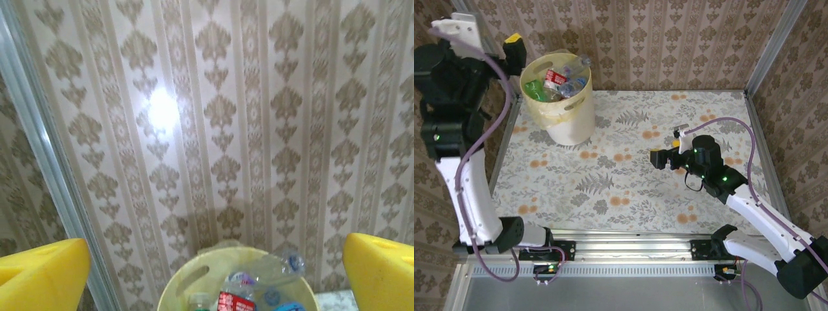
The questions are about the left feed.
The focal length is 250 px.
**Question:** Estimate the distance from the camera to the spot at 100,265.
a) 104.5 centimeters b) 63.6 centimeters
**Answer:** b) 63.6 centimeters

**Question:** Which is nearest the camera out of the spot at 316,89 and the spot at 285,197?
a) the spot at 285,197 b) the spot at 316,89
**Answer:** b) the spot at 316,89

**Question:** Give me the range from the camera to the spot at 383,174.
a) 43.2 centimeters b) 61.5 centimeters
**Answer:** b) 61.5 centimeters

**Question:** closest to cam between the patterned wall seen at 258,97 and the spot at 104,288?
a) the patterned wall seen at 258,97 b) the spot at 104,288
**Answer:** a) the patterned wall seen at 258,97

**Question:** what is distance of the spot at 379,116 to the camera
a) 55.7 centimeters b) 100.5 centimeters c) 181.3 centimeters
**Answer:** a) 55.7 centimeters

